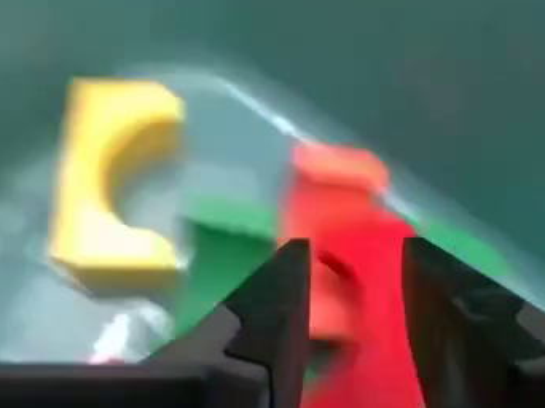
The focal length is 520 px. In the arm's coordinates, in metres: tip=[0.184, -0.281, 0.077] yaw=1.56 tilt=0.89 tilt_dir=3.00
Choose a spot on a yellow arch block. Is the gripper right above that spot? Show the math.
Yellow arch block: at (123, 112)
Where the gripper would land: (327, 298)
Offset right in the picture: about -0.066 m
Offset up in the picture: about 0.063 m
Picture right, in the arm's axes = (cos(yaw), sin(yaw)) = (cos(1.56), sin(1.56)) = (0.011, 1.000)
Picture up, in the arm's axes = (-sin(yaw), cos(yaw)) = (-1.000, 0.011)
Move = offset right * picture right + offset up * picture up = -0.066 * (0.011, 1.000) + 0.063 * (-1.000, 0.011) = (-0.064, -0.065) m
New position = tip + move = (0.184, -0.281) + (-0.064, -0.065) = (0.120, -0.346) m
Distance to move = sqrt((-0.064)^2 + (-0.065)^2) = 0.091 m
Lined up (within 0.02 m)? 0.091 >= 0.02, so no
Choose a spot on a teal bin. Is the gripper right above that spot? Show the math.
Teal bin: at (464, 24)
Where the gripper would land: (327, 298)
Offset right in the picture: about 0.035 m
Offset up in the picture: about 0.072 m
Picture right, in the arm's axes = (cos(yaw), sin(yaw)) = (cos(1.56), sin(1.56)) = (0.011, 1.000)
Picture up, in the arm's axes = (-sin(yaw), cos(yaw)) = (-1.000, 0.011)
Move = offset right * picture right + offset up * picture up = 0.035 * (0.011, 1.000) + 0.072 * (-1.000, 0.011) = (-0.072, 0.036) m
New position = tip + move = (0.184, -0.281) + (-0.072, 0.036) = (0.112, -0.245) m
Distance to move = sqrt((-0.072)^2 + 0.036^2) = 0.080 m
Lined up (within 0.02 m)? 0.080 >= 0.02, so no
